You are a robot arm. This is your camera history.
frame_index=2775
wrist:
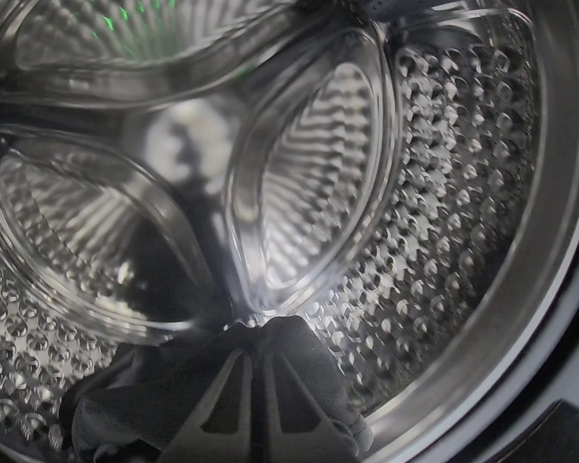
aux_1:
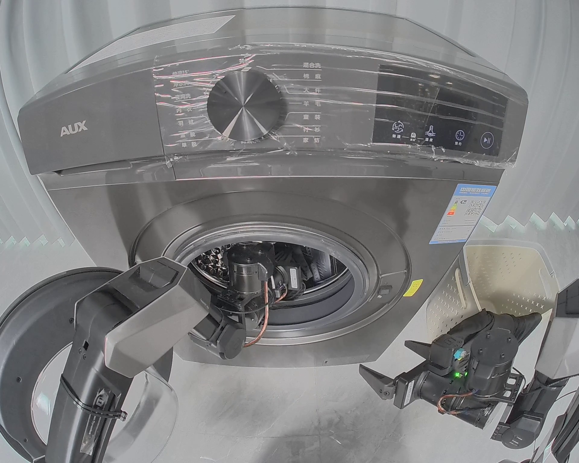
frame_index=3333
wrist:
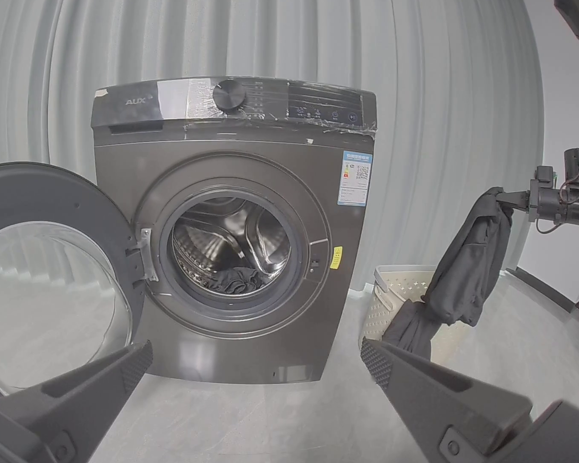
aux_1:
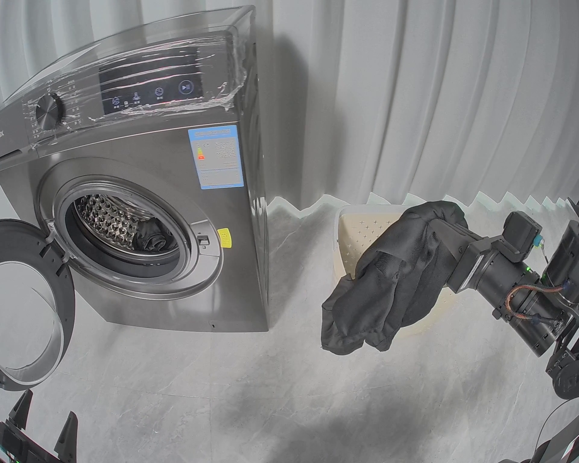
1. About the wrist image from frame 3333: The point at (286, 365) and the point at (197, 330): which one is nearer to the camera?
That's the point at (197, 330).
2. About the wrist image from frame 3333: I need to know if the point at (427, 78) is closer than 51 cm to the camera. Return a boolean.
False
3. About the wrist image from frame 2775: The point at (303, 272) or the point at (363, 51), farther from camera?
I think the point at (303, 272).
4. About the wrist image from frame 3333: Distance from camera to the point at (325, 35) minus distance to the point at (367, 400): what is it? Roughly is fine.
The point at (325, 35) is 21 cm farther back.
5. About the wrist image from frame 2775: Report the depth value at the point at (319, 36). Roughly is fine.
Around 18 cm.
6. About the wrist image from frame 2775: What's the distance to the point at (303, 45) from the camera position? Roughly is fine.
About 18 cm.
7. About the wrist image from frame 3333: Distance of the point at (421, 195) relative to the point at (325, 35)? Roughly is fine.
Roughly 98 cm in a straight line.
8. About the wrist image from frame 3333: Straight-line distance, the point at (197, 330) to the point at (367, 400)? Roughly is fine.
I'd say 61 cm.
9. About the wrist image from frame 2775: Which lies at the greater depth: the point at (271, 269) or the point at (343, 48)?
The point at (271, 269) lies farther out.
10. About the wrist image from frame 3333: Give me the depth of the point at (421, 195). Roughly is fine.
Its depth is about 120 cm.
